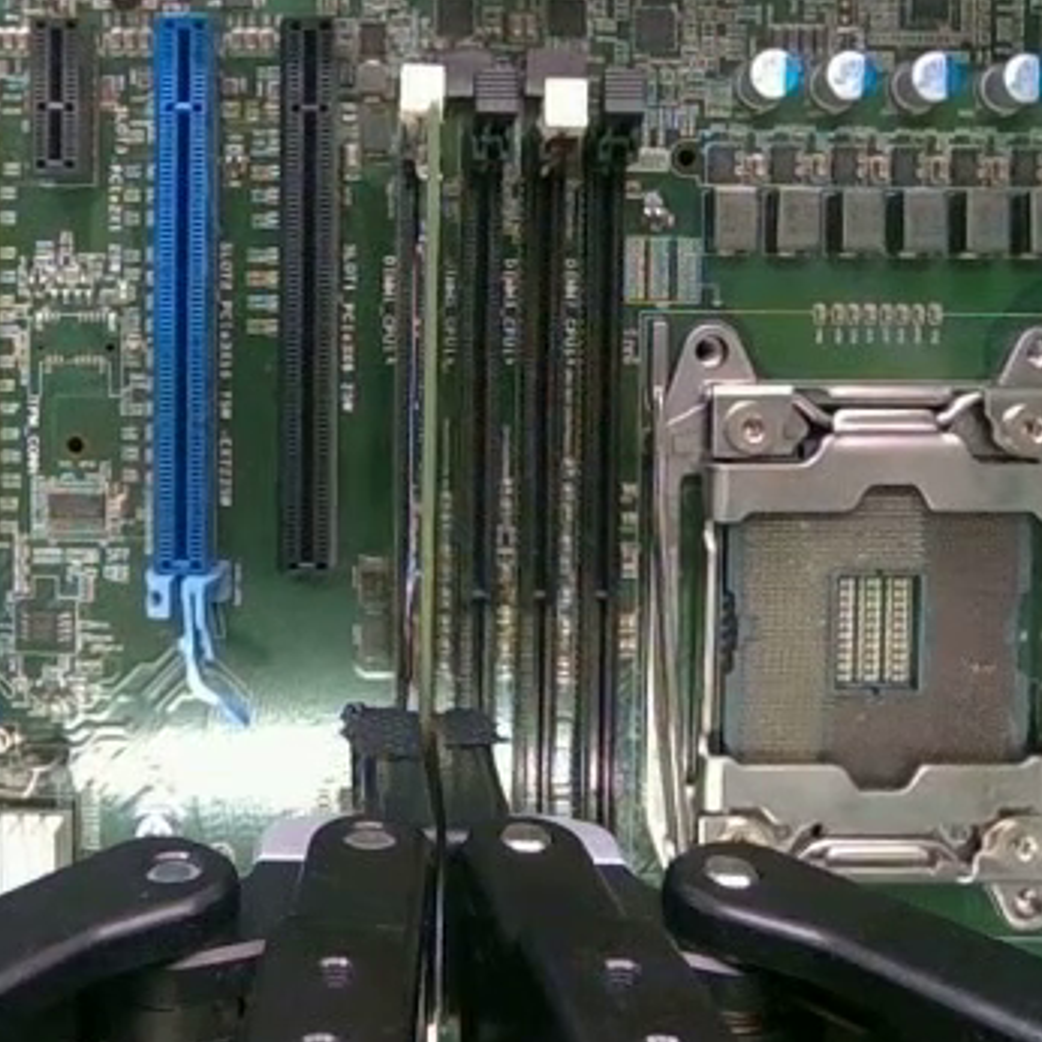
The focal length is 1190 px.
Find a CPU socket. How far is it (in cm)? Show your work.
Pixel: (880, 618)
Endpoints: (888, 876), (893, 382)
Size in pixels = √((893 - 888)² + (876 - 382)²) = 494 px
Physical size ≈ 8.3 cm
Depth = focal length × physical size / size in pixels = 1190 × 8.3 / 494 = 20.0 cm
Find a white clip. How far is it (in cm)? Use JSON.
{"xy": [423, 91], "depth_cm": 18.2}
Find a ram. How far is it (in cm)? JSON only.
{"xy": [417, 432], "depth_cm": 19.9}
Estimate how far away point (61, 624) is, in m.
0.20
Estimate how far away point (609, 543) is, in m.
0.20
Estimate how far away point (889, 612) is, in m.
0.20
